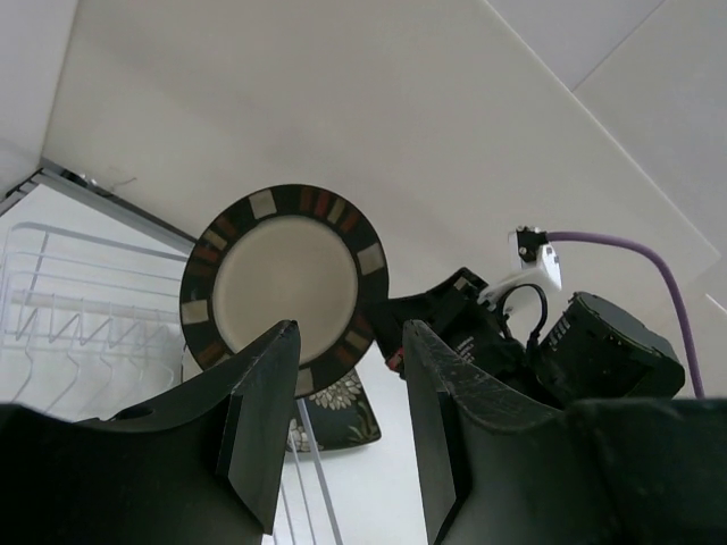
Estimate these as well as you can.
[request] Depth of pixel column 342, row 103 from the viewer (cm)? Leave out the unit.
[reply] 65.0
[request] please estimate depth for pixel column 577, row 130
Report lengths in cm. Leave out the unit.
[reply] 70.1
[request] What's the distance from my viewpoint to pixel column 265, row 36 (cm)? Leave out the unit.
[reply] 59.0
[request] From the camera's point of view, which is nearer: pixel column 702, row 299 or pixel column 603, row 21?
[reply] pixel column 603, row 21
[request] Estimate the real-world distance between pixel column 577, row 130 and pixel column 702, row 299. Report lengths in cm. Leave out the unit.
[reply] 49.3
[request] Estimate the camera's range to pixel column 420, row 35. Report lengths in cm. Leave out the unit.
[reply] 60.1
